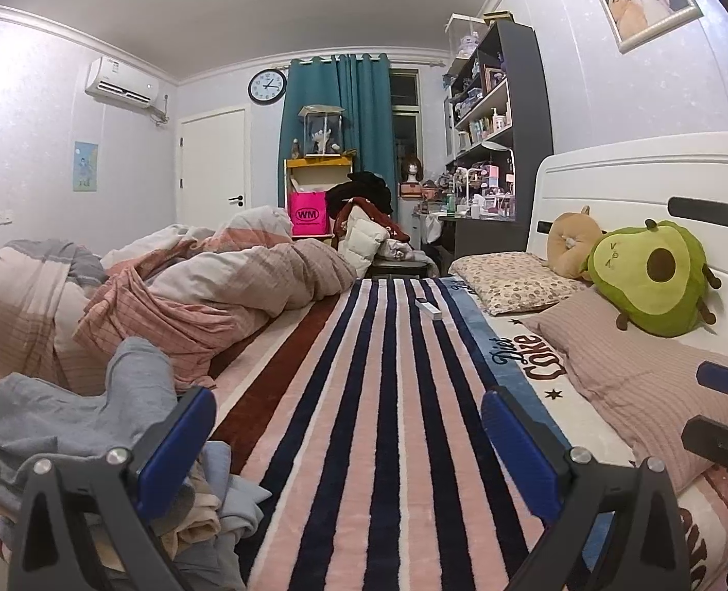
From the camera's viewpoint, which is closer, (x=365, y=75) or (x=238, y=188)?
(x=365, y=75)

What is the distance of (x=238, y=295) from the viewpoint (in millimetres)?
739

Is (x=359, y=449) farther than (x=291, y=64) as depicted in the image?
No

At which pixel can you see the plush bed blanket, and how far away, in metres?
[378,413], 0.497 metres

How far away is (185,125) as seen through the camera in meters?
2.81

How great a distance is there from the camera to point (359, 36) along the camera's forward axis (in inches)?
91.53

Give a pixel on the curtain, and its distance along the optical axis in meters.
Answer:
[346, 124], 2.697 meters

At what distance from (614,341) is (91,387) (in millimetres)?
1023

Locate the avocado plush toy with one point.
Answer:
[653, 278]

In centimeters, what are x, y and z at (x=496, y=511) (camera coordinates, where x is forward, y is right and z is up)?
(27.8, 15.7, -24.9)

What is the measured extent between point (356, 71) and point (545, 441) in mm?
3384

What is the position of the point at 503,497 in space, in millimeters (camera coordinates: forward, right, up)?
(297, 173, -244)

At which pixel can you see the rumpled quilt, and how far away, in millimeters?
[197,284], 664 millimeters

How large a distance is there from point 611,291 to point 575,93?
1120mm

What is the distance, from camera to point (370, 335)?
82.5cm

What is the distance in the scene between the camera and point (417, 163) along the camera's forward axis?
114.22 inches

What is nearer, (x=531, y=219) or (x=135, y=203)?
(x=531, y=219)

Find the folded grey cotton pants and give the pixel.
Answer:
(69, 413)

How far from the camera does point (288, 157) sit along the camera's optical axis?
277.8cm

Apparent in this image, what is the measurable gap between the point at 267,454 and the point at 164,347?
0.876 feet

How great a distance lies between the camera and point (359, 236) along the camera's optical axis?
80.64 inches

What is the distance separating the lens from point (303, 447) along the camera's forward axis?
0.41m
